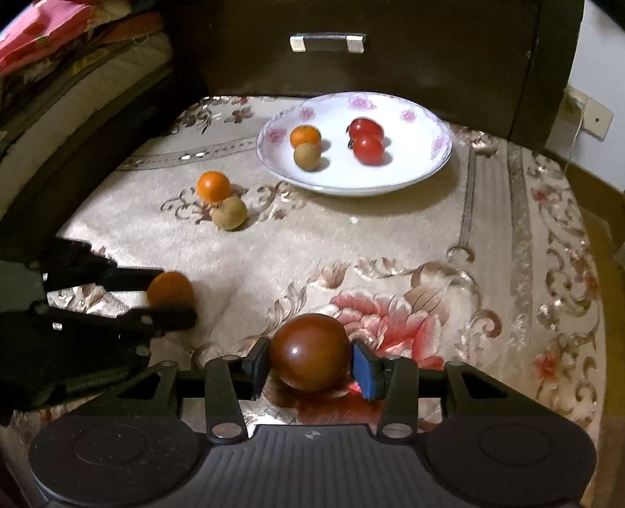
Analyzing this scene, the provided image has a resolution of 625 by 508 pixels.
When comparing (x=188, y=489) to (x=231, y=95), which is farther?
(x=231, y=95)

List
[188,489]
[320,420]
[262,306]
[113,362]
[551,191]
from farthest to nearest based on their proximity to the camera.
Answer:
[551,191] → [262,306] → [320,420] → [113,362] → [188,489]

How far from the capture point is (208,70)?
34.9 centimetres

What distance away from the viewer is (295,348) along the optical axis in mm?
125

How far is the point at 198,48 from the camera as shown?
0.315 m

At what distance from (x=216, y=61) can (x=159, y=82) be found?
0.109 meters

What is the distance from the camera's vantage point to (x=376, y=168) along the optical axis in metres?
0.246

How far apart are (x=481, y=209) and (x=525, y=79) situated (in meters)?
0.169

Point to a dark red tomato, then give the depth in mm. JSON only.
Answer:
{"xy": [310, 351], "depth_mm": 123}

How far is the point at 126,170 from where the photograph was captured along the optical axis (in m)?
0.315

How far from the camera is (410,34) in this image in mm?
214

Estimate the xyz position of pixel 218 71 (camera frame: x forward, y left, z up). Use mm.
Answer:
(346, 148, 312)

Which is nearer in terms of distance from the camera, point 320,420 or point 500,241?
point 320,420

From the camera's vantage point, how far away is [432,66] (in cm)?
23.6

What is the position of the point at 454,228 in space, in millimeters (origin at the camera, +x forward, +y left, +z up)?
(207, -110, 36)

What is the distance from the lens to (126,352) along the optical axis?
115 millimetres

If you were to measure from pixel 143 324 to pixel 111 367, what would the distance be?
37 mm

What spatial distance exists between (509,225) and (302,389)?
0.208m
